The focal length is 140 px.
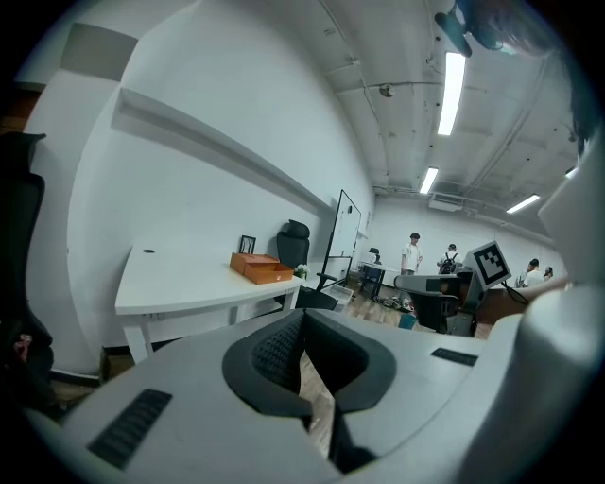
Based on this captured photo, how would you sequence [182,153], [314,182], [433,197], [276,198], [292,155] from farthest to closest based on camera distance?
[433,197] > [314,182] > [276,198] > [292,155] > [182,153]

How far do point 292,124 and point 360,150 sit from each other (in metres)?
2.548

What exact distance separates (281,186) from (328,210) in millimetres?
1089

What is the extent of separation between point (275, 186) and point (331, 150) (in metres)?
1.086

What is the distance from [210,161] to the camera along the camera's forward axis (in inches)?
30.68

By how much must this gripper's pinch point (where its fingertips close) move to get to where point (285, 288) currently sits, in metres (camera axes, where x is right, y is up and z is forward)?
(-0.103, -0.185, 0.600)

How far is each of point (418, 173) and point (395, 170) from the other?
2.277 ft

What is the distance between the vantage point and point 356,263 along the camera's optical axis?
4.953 meters

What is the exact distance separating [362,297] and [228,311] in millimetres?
3231

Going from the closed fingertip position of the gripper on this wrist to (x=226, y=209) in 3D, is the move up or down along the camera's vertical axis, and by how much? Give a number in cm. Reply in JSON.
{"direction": "up", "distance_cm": 29.9}

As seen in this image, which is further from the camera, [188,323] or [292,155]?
[292,155]

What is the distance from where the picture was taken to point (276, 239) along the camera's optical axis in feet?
4.574

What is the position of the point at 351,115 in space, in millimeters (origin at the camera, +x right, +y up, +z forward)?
(856, 2328, 2045)

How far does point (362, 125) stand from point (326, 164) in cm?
158.6

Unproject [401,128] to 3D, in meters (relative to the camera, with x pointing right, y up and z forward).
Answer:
(1.946, 2.306, 2.086)

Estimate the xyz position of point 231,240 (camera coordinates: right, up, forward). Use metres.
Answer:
(-0.581, 0.014, 1.061)

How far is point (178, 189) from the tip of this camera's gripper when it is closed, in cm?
101.4

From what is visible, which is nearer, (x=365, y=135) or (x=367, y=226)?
(x=365, y=135)

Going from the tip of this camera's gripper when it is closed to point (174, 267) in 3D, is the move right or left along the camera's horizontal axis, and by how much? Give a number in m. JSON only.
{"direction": "left", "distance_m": 0.565}

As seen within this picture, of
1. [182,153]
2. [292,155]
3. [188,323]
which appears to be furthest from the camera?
[292,155]

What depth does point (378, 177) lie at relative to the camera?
13.517 ft

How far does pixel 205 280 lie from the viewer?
49.9cm

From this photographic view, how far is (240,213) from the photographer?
1.082m

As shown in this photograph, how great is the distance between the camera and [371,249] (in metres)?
5.509

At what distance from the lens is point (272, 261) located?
0.872 m

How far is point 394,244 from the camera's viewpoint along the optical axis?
512.1 cm
